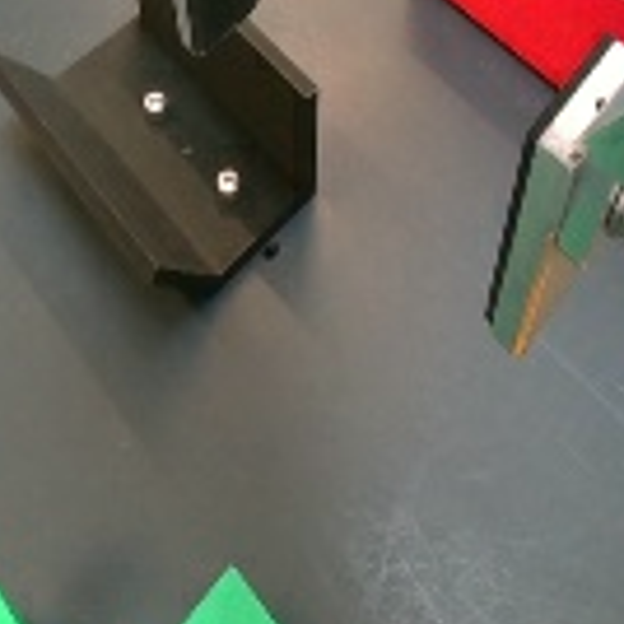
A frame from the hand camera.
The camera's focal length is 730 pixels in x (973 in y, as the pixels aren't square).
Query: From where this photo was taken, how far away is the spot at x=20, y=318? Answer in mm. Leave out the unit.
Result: 297
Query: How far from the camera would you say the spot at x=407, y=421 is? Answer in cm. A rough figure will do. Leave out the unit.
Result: 28
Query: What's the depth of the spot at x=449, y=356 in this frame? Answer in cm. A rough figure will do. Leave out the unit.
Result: 29
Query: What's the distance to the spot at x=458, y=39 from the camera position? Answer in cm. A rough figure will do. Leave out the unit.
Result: 37
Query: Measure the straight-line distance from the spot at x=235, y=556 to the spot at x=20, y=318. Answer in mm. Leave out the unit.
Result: 118
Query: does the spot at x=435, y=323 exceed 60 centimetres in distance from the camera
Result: no
